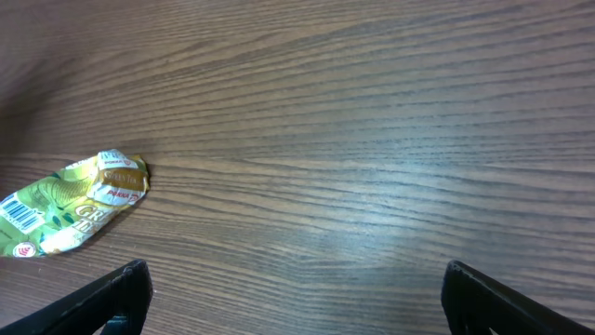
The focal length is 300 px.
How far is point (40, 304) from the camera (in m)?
0.290
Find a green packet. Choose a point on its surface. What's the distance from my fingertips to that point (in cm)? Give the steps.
Where the fingertips would meet: at (294, 277), depth ≈ 9.5 cm
Green packet: at (54, 212), depth ≈ 25.2 cm
Ahead = object depth - fingertip depth = 25.2 - 9.5 = 15.7 cm
Right of the fingertips ≈ -20.3 cm
Down from the fingertips ≈ 0.4 cm
Distance = sqrt(ahead^2 + right^2 + down^2) = sqrt(15.7^2 + (-20.3)^2 + 0.4^2) = 25.7 cm
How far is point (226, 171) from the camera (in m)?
0.261
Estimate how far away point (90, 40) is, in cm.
35.6
